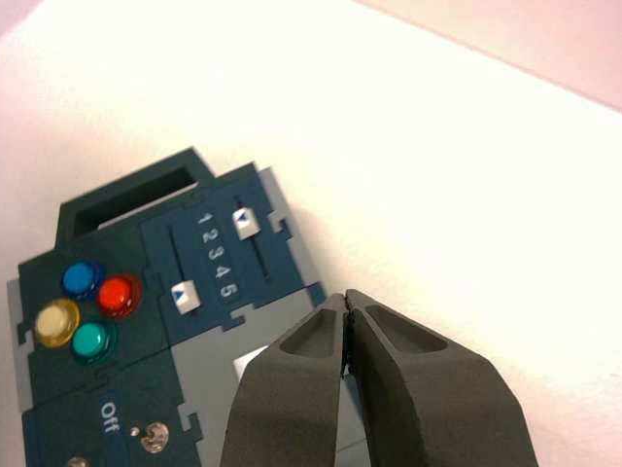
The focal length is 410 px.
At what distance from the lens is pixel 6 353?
386 mm

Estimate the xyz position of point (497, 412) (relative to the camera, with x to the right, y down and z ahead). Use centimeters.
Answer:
(3.2, 3.1, 6.9)

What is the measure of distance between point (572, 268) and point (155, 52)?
50.4 cm

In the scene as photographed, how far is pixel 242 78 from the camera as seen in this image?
1.527ft

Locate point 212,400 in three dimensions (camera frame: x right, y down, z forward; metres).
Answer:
(-0.062, 0.105, 0.259)

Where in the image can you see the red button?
[118,294]

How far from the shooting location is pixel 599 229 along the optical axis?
1.130 ft

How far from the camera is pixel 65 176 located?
0.452 meters

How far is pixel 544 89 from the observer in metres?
0.401

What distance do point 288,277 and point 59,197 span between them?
30.7 cm

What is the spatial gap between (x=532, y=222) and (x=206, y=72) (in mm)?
379

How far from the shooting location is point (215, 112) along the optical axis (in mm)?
453

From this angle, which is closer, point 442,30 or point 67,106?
point 442,30

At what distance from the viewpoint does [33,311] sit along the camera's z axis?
0.985 feet

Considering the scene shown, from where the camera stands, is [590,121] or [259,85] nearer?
[590,121]

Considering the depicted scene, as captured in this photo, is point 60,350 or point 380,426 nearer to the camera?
point 380,426

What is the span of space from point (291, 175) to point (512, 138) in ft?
0.704

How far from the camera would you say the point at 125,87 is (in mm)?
488
